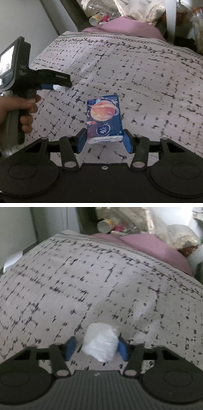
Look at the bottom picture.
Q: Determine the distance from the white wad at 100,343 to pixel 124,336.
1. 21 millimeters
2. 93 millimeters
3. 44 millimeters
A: 3.
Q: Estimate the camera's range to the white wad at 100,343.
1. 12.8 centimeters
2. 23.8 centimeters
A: 1.
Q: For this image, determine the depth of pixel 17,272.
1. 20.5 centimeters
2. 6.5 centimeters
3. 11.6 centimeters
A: 1.
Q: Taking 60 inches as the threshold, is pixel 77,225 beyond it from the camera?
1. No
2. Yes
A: 1.
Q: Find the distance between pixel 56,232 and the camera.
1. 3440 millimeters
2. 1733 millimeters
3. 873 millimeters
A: 3.
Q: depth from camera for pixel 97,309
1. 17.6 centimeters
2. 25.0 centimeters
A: 1.
